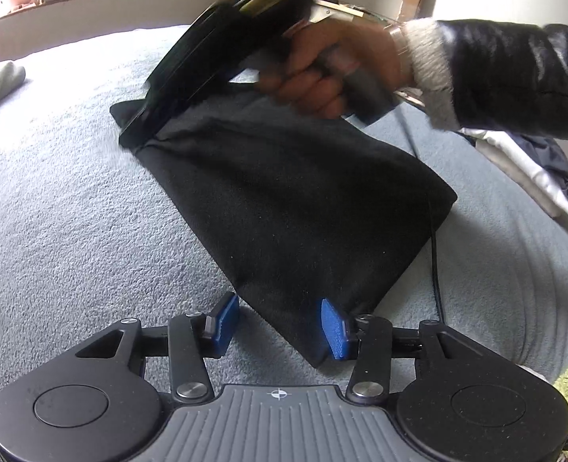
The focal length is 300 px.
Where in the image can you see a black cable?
(434, 259)

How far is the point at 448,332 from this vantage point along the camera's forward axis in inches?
3.19

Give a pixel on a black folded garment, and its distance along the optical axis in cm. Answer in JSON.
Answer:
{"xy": [299, 195], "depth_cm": 20.5}

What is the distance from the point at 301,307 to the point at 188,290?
0.186ft

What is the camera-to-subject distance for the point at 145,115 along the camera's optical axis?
166 mm

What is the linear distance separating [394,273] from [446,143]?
0.322m

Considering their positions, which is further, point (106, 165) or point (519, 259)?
point (519, 259)

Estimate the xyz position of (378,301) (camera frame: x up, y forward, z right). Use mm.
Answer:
(-40, 163, 54)

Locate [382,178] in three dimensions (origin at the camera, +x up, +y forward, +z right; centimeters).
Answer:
(4.4, 24.2, 8.3)

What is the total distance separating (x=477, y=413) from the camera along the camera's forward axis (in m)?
0.044

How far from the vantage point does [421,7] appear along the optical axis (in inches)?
44.09

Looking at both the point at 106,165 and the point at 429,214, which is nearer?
the point at 106,165

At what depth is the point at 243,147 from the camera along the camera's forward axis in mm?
230

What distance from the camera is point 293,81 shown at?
18.6cm

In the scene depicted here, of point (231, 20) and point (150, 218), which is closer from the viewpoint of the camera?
point (231, 20)

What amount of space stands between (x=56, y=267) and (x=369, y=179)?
230mm

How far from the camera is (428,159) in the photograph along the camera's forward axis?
1.085ft

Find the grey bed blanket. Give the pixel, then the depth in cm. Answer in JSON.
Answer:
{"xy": [61, 219], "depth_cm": 14.9}

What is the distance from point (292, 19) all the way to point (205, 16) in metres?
0.054

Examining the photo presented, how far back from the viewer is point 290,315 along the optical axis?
143 mm
